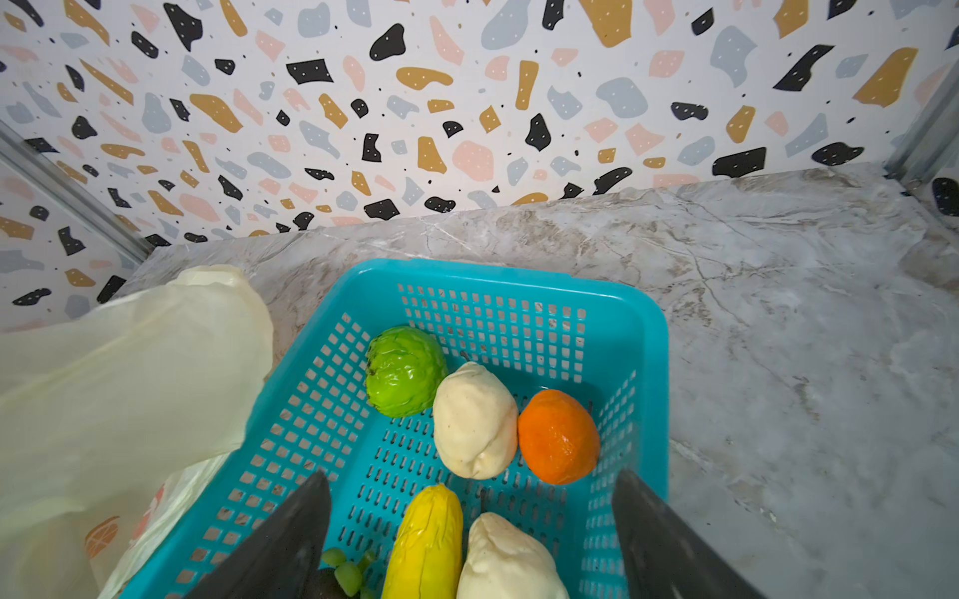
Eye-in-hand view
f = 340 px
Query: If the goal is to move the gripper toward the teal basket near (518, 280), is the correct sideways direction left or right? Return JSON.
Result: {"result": "right"}
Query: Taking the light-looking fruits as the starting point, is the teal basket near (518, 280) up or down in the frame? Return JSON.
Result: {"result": "up"}
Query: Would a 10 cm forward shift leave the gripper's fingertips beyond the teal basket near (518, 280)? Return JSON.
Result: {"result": false}
